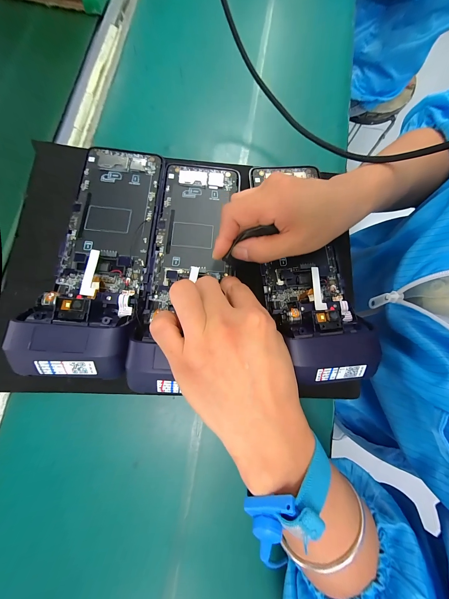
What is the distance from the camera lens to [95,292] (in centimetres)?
19.1

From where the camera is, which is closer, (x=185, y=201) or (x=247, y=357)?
(x=247, y=357)

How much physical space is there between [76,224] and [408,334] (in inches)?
12.14

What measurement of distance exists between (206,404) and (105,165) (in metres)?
0.248

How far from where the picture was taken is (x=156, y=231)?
0.225 meters

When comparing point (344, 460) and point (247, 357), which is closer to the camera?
point (247, 357)

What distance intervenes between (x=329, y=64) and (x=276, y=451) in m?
0.857

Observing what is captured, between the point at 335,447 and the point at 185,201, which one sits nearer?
the point at 185,201

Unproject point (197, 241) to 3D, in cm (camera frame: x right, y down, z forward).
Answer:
(-2.6, -5.7, 22.5)

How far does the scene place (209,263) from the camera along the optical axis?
0.219 m

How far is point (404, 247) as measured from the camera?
0.215 m

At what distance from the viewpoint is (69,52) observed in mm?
336

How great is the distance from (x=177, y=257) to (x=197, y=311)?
10.0cm

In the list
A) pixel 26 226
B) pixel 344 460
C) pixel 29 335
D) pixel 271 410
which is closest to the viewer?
pixel 271 410

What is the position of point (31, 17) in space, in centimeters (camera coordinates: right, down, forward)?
(-25.9, -37.9, 31.9)

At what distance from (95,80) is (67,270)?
9.88 inches

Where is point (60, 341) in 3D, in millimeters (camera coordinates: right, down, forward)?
(-112, 29, 159)

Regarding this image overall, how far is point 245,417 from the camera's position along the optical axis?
5.20 inches

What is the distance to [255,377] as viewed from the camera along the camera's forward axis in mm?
131

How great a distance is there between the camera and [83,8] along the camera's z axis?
0.996 feet

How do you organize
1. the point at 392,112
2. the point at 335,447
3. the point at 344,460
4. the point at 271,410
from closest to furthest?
the point at 271,410
the point at 344,460
the point at 335,447
the point at 392,112

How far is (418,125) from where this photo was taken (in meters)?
0.233

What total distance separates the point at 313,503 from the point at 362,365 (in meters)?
0.097
